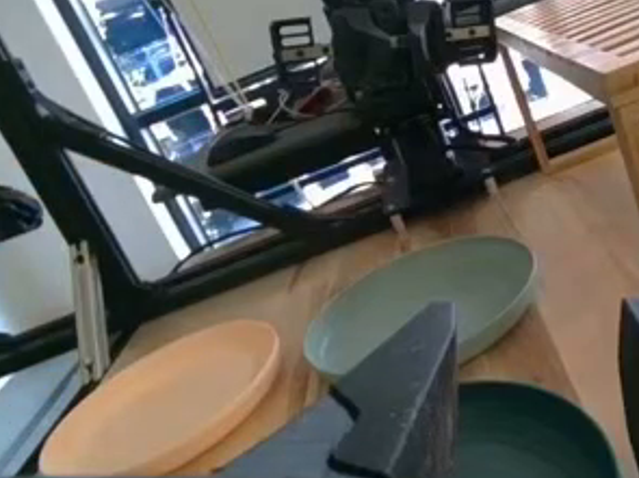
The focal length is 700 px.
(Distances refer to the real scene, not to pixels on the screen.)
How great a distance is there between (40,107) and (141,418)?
0.336 meters

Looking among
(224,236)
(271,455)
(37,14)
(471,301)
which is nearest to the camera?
(271,455)

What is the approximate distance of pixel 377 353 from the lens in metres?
0.085

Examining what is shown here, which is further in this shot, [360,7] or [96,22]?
[96,22]

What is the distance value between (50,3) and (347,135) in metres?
2.044

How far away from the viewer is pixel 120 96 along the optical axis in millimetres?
2729

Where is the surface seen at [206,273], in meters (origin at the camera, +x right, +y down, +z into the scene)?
(-0.119, 0.038, 0.827)

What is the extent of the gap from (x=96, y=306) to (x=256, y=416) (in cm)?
32.3

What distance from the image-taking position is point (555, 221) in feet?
1.955

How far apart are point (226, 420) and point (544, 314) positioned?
0.233 metres

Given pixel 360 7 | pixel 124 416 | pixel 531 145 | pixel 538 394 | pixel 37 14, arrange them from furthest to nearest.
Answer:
1. pixel 37 14
2. pixel 531 145
3. pixel 124 416
4. pixel 360 7
5. pixel 538 394

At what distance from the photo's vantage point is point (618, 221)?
0.542m

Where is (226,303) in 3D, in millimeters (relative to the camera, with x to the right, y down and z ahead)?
(-93, 68, 782)

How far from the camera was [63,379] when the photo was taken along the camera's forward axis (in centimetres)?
78.0

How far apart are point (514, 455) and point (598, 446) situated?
0.053 metres

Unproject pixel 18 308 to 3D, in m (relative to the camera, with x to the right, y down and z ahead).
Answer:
(-0.816, 0.189, 2.184)

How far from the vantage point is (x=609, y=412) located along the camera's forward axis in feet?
1.159

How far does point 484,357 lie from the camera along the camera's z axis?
457 mm

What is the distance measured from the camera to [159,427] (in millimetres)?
582

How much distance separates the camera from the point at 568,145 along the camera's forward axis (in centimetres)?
74.2

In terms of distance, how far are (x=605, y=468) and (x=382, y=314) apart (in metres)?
0.308

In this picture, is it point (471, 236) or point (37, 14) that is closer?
point (471, 236)

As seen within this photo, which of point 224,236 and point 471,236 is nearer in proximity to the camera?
point 471,236
